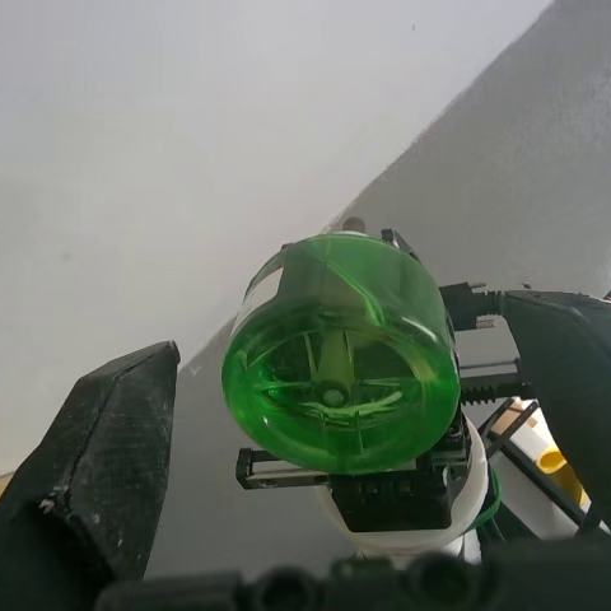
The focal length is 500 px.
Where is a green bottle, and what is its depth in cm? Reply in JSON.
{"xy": [341, 378], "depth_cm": 9.4}
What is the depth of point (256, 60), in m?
0.33
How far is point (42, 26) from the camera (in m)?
0.19
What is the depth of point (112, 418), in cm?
7.4
